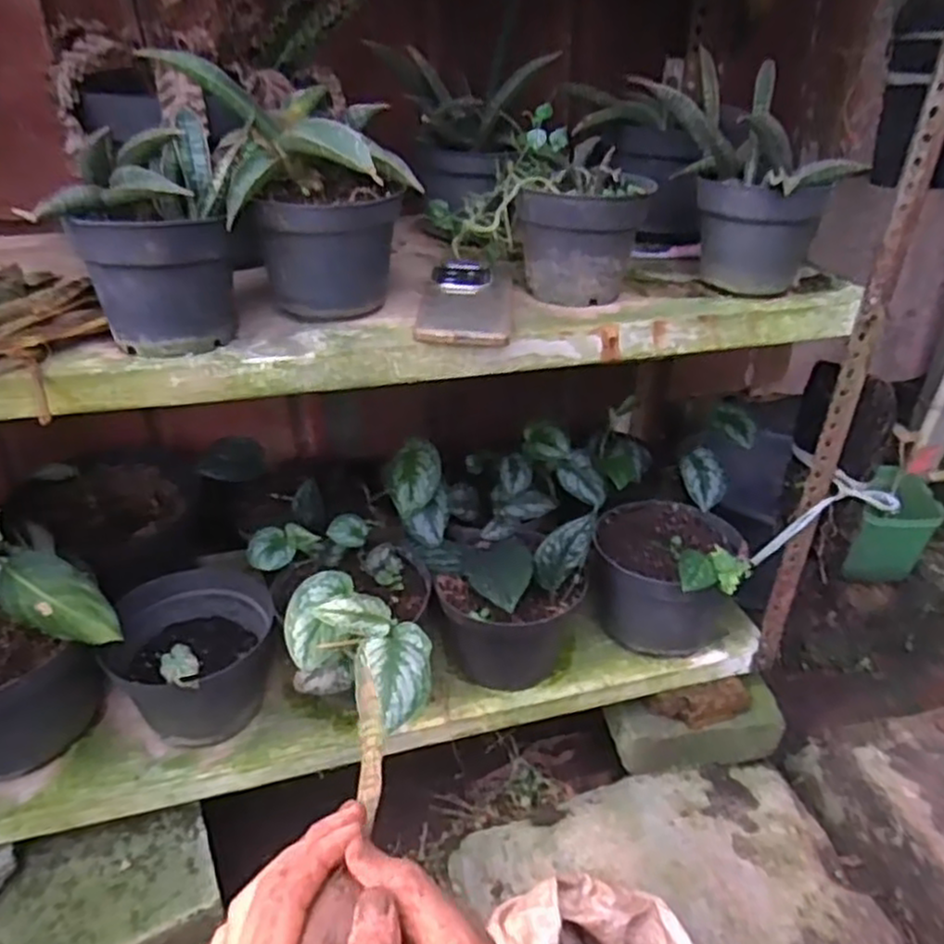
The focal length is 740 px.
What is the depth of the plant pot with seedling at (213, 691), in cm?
82.3
